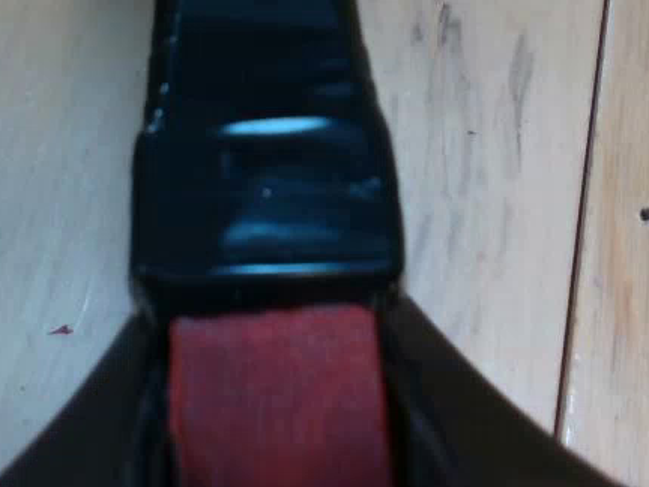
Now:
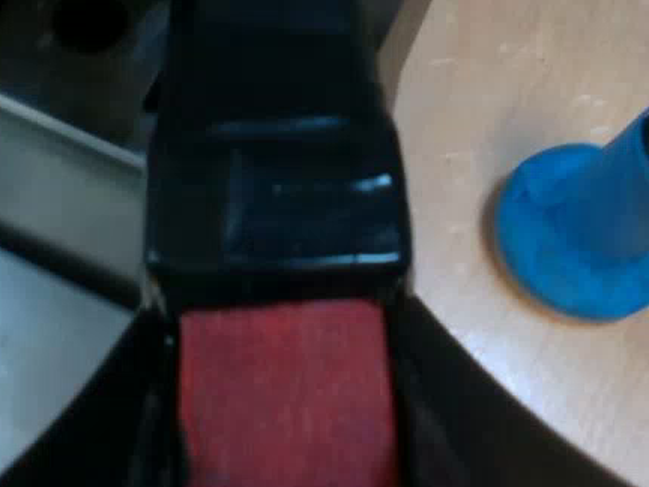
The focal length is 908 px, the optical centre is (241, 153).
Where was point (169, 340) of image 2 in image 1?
on the gripper
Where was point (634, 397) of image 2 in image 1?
out of view
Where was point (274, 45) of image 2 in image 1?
moved
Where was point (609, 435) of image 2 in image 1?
out of view
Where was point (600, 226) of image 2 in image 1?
out of view
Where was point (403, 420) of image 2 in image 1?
on the gripper
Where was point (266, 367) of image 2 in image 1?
moved
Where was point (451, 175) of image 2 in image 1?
out of view
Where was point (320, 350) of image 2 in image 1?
moved
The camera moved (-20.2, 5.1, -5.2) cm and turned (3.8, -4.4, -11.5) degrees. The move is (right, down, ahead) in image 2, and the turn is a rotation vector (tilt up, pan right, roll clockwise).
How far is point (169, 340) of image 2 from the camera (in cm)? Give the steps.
In image 1: it moves with the camera, so can't triangulate
Depth by eye ≈ 9.8 cm
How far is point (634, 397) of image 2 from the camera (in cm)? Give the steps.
In image 1: out of view, so can't triangulate
Depth by eye ≈ 24.9 cm
